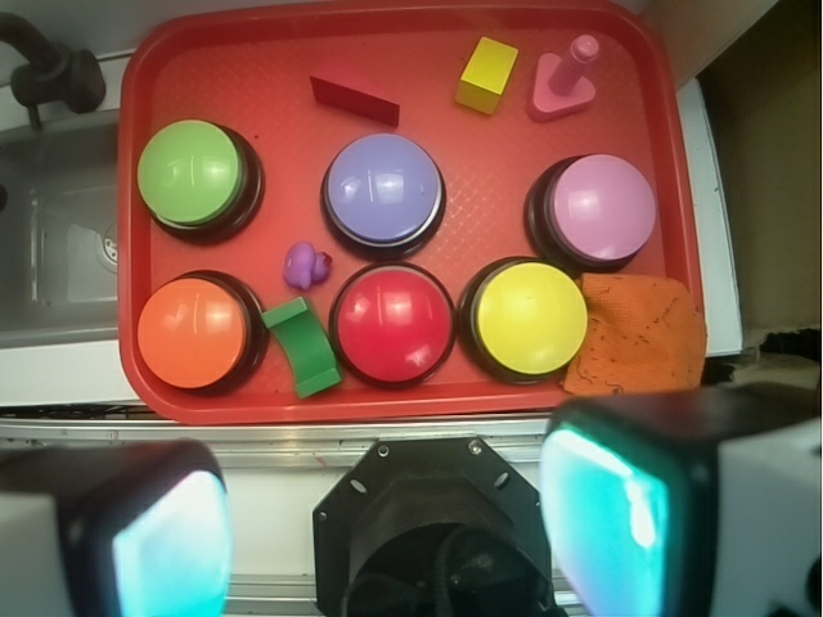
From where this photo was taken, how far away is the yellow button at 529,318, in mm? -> approx. 267 mm
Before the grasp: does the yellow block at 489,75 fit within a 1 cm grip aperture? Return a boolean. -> false
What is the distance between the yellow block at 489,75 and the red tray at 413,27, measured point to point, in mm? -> approx. 76 mm
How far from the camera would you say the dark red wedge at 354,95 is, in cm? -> approx. 28.6 cm
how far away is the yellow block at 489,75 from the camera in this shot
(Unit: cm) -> approx. 28.7 cm
